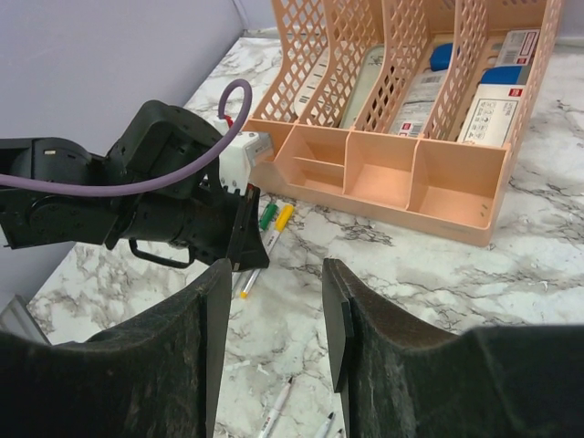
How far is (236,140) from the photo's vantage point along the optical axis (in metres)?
0.377

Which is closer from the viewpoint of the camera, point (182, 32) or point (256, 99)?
point (256, 99)

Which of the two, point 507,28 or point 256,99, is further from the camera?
point 256,99

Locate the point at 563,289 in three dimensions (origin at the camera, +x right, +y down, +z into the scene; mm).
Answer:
(251, 64, 330)

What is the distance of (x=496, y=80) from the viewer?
0.436 meters

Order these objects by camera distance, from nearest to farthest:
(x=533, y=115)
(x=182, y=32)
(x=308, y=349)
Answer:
1. (x=308, y=349)
2. (x=533, y=115)
3. (x=182, y=32)

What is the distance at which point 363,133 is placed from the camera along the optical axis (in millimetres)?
402

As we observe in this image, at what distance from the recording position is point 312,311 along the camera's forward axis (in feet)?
1.383

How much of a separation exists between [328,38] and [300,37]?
81 millimetres

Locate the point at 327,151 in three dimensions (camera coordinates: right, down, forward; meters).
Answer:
(0.044, -0.091, 0.468)

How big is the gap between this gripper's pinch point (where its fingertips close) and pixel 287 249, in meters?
0.329

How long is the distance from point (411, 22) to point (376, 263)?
0.323 meters

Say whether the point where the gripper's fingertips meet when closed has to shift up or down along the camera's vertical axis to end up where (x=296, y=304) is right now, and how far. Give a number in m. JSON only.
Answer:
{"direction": "down", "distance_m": 0.083}

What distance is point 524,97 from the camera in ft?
1.123

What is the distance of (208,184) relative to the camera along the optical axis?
1.126ft

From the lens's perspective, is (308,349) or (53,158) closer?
(53,158)

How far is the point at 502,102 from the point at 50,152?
0.451 metres

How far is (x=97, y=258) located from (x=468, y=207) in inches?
23.55

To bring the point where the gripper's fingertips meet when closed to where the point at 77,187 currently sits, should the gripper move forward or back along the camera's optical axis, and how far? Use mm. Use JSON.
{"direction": "forward", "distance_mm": 101}

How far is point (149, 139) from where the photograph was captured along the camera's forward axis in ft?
0.897

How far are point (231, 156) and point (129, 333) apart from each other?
1.044 ft

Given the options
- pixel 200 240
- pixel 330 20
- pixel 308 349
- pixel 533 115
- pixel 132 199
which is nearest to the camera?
pixel 132 199

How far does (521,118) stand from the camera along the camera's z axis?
0.378m

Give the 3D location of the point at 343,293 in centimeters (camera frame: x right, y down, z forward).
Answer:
(1.4, 2.0, 10.1)

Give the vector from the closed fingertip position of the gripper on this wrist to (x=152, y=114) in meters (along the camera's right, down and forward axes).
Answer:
(-0.100, -0.099, 0.123)

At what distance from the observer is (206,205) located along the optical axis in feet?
1.175

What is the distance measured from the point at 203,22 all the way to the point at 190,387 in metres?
0.839
